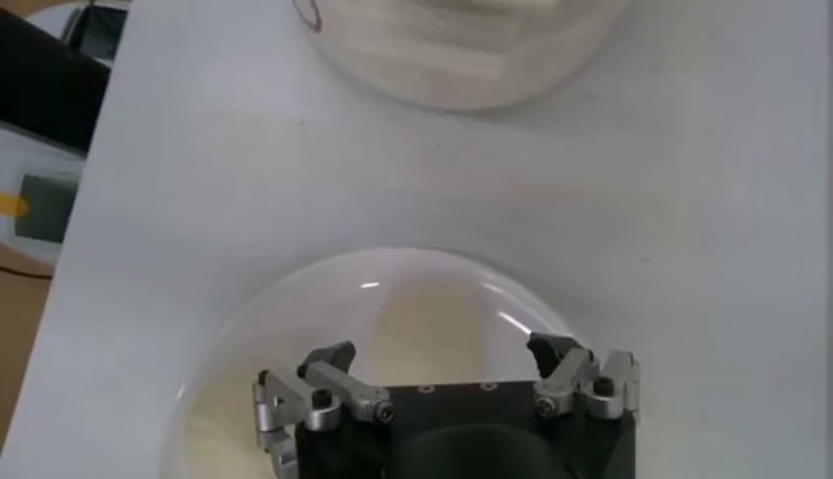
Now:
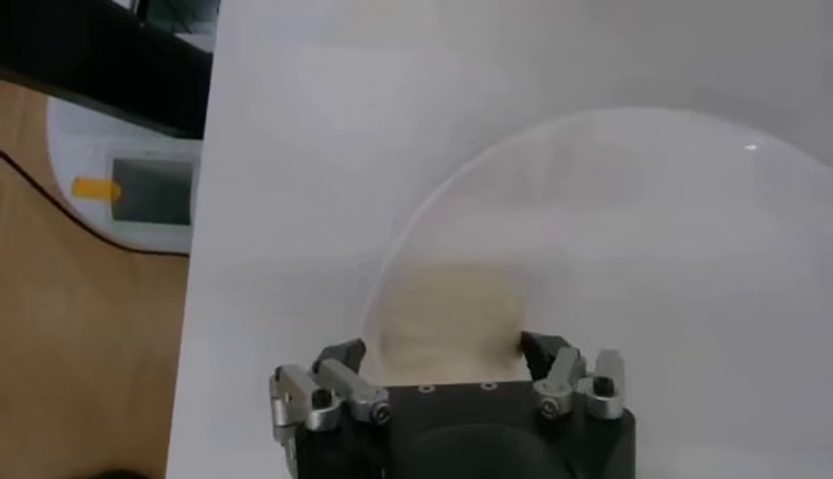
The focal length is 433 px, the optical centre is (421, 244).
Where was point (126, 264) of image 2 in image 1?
[27, 278]
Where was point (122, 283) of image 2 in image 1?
[20, 297]
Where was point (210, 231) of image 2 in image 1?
[60, 306]
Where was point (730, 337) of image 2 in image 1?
hidden
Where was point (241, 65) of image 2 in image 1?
[111, 164]
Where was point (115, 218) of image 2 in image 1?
[16, 234]
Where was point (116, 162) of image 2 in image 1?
[28, 178]
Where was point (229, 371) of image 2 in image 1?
[57, 435]
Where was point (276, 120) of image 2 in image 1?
[135, 215]
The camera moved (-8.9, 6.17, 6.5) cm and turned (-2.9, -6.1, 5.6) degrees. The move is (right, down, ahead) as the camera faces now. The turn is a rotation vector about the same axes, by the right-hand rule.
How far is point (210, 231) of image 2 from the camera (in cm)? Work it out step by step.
Match in image 1: (60, 306)
Lens distortion: small
Without the rotation = (60, 306) rotated by (2.9, 6.1, -5.6) degrees = (140, 310)
Shift in y = 310 - 231 = 79 px
Pixels from centre = 310 - 244 = 66 px
Depth = (focal length * move down - pixels from centre * move ahead) / shift = (433 * 6.17 - 66 * 6.5) / 79 = (2671.61 - 429) / 79 = 2242.61 / 79 = 28.4 cm
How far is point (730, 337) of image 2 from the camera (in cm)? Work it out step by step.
Match in image 1: hidden, so can't triangulate
Depth by eye ≈ 24.5 cm
